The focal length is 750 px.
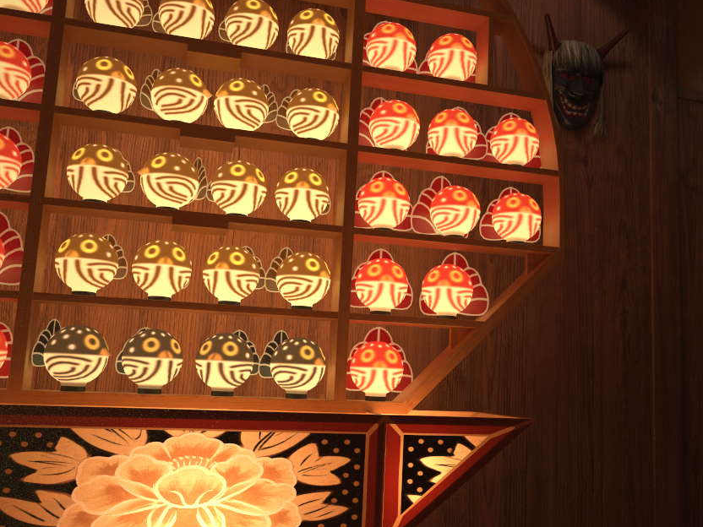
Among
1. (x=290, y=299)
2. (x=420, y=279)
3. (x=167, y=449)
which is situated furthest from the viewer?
(x=420, y=279)

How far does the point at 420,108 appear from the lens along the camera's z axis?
8.83 ft

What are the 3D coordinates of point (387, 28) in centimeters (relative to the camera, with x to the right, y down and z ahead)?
(10, -64, 202)

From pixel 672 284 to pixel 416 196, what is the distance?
1.07 meters

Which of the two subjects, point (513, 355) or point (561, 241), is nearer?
point (561, 241)

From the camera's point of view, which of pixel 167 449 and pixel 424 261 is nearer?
pixel 167 449

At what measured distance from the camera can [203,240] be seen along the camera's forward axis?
2.46 meters

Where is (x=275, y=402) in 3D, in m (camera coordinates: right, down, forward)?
(-0.18, 0.34, 1.82)

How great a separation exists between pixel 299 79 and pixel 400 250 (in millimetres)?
686

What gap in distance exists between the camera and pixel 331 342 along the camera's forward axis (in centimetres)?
193

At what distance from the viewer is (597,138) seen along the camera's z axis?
281cm

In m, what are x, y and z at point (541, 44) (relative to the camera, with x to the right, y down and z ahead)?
(0.73, -0.85, 2.84)

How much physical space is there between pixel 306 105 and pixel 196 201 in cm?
69

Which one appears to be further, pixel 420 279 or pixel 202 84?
pixel 420 279

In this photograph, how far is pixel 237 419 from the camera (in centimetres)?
167

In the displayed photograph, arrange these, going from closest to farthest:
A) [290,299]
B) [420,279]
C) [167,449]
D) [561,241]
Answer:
[167,449] < [290,299] < [561,241] < [420,279]

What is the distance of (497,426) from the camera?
70.8 inches

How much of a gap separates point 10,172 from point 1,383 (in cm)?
78

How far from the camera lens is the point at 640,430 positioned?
2.71 meters

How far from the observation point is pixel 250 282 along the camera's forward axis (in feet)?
6.09

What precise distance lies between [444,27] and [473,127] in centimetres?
88

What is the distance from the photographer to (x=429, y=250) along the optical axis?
2.62 meters

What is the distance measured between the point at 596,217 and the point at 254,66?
147 centimetres
